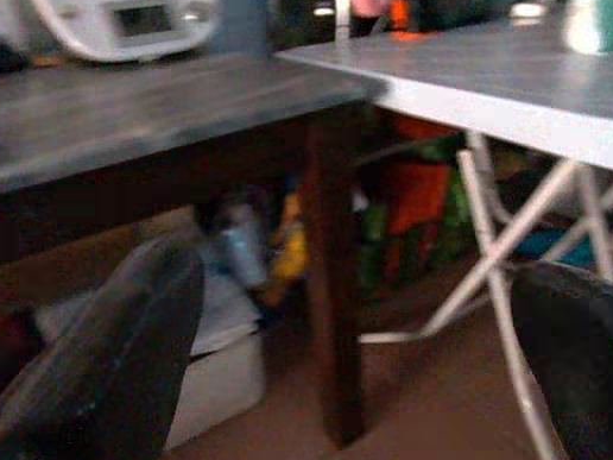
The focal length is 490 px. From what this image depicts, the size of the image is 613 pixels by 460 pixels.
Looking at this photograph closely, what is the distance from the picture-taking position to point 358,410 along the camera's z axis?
0.906 meters

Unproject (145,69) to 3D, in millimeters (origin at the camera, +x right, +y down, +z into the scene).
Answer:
(-257, -257, 785)

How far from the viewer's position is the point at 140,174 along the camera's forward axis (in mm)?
501

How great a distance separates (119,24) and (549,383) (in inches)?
34.07

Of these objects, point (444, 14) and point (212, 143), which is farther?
point (444, 14)

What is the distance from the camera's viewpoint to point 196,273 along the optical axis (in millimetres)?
98

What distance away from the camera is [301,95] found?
56.1cm

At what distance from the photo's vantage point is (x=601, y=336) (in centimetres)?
7.1

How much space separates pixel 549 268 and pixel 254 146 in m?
0.486

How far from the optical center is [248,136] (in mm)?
543

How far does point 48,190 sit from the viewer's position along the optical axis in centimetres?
47.4

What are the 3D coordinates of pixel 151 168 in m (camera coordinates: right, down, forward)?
(-0.159, -0.064, 0.503)

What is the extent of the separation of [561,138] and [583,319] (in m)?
0.410

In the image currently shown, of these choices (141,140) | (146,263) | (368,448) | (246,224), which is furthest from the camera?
(246,224)

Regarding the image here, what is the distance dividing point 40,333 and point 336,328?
61.5cm

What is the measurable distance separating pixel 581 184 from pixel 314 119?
689mm

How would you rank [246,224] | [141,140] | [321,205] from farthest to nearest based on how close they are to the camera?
[246,224] > [321,205] > [141,140]

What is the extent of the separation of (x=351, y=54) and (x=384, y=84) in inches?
7.44

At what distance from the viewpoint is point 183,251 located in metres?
0.093

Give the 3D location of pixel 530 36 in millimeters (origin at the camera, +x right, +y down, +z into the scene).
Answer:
(369, -319, 778)

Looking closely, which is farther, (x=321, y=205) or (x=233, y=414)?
(x=233, y=414)

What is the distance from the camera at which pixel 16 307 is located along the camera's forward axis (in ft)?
3.082

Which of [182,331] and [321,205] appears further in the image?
[321,205]
